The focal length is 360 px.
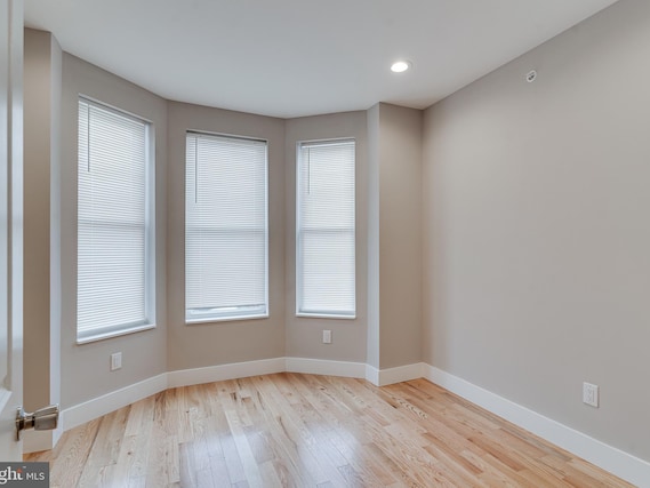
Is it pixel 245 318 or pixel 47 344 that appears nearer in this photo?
pixel 47 344

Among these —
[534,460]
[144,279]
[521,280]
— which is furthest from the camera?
[144,279]

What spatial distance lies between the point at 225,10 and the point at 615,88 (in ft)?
7.22

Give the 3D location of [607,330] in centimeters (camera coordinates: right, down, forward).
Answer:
(158, 49, 196)

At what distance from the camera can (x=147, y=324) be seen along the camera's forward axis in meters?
3.12

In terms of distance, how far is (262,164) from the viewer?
142 inches

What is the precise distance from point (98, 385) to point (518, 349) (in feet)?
10.0

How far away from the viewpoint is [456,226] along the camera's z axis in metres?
3.02

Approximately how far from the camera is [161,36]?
7.41 ft

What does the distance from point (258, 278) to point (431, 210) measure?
1.80 meters

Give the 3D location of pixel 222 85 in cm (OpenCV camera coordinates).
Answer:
(-83, -128, 292)

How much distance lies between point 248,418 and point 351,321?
1282 mm

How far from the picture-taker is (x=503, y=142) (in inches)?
102

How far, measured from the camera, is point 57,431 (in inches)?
92.9

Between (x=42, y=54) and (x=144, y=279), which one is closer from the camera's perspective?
(x=42, y=54)

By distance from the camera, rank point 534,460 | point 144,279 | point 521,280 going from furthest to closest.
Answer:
point 144,279 > point 521,280 > point 534,460

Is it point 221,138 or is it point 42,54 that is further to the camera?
point 221,138

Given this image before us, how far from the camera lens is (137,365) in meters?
2.98

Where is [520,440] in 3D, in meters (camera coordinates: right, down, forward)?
(1.26, 1.27, 2.27)

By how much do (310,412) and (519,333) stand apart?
1635 mm

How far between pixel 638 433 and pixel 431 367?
1.64m

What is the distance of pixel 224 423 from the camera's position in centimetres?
258

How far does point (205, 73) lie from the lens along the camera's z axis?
2.73 m
